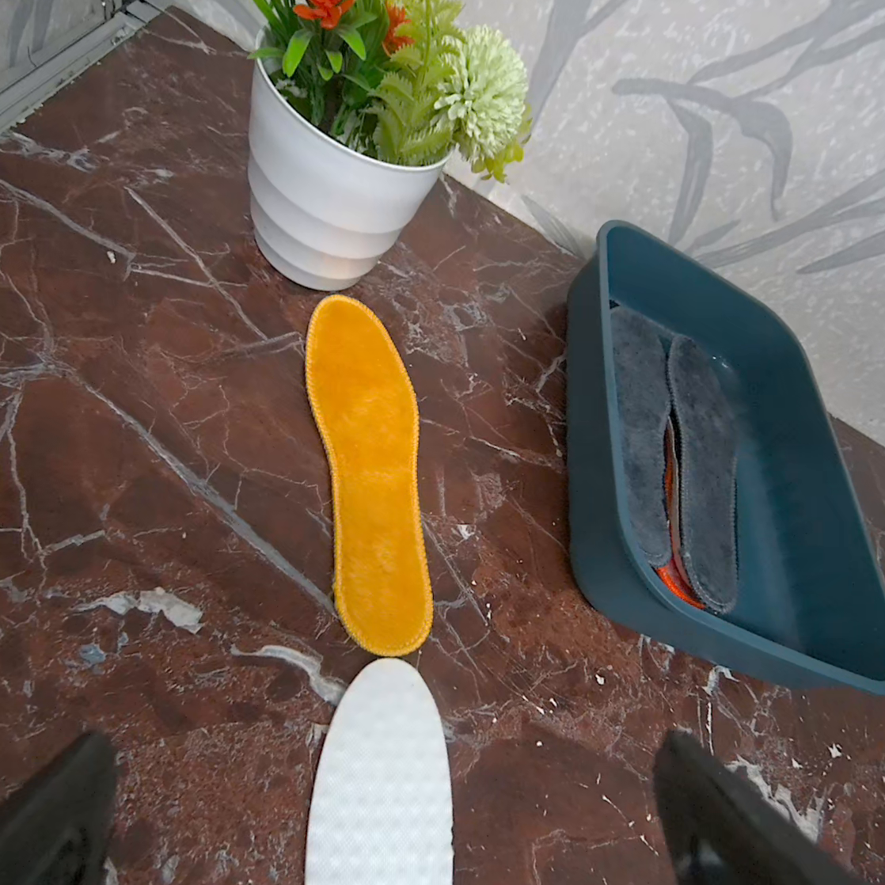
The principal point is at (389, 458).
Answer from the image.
Input: Locate the yellow insole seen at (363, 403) relative to the gripper fingertips. Express the answer as x, y, z in centimetres on the camera axes x right, y down, z forward.
Output: -1.7, -8.7, 26.1
